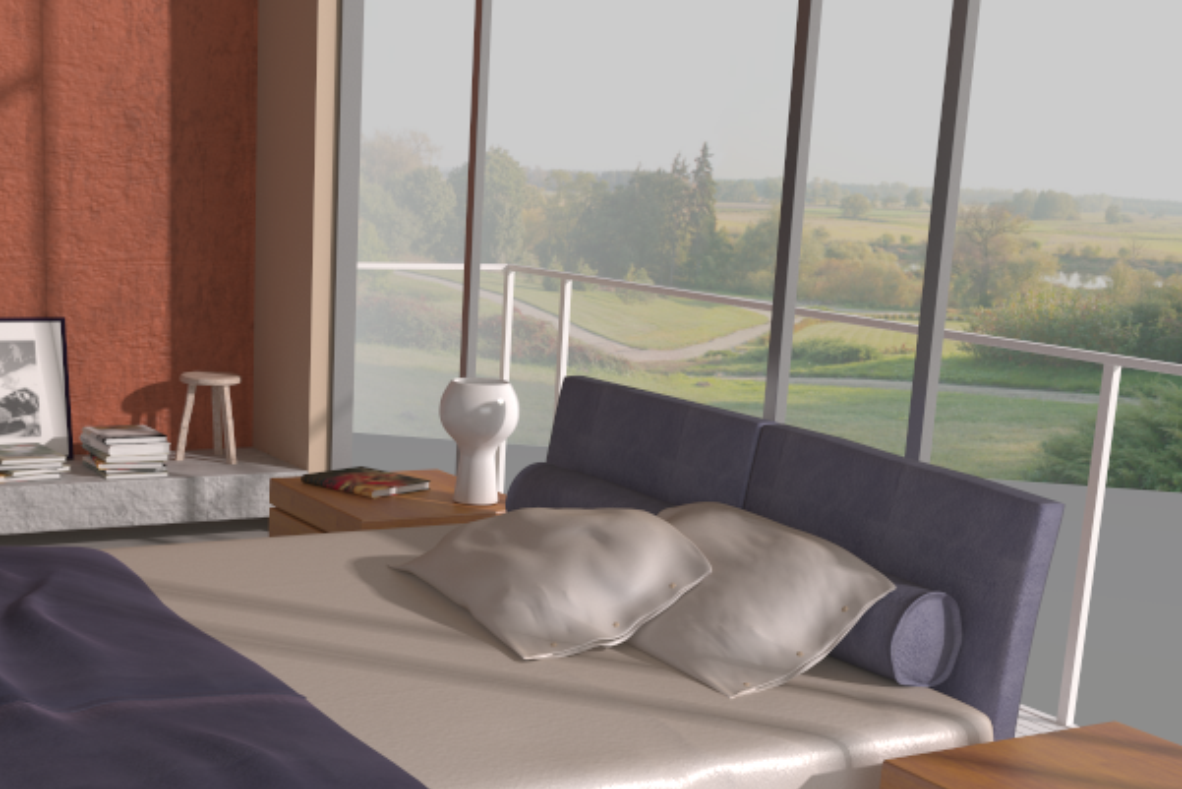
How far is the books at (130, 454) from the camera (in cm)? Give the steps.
Opposite edges: (83, 452), (168, 451)
Physical span ≈ 32.9 cm
Apparent span = √((168 − 83)² + (452 − 451)²) = 85 px
Focal length ≈ 1740 px
Depth = focal length × physical span ÷ apparent span = 1740 × 32.9 ÷ 85 = 673.5 cm
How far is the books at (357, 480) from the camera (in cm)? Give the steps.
Opposite edges: (300, 477), (429, 486)
Physical span ≈ 37.6 cm
Apparent span = √((429 − 300)² + (486 − 477)²) = 129 px
Depth = focal length × physical span ÷ apparent span = 1740 × 37.6 ÷ 129 = 507.2 cm
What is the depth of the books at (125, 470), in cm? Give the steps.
Opposite edges: (86, 465), (167, 470)
Physical span ≈ 31.5 cm
Apparent span = √((167 − 86)² + (470 − 465)²) = 81 px
Depth = focal length × physical span ÷ apparent span = 1740 × 31.5 ÷ 81 = 676.7 cm
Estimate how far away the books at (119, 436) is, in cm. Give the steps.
Opposite edges: (80, 438), (166, 437)
Physical span ≈ 33.1 cm
Apparent span = √((166 − 80)² + (438 − 437)²) = 86 px
Depth = focal length × physical span ÷ apparent span = 1740 × 33.1 ÷ 86 = 669.7 cm
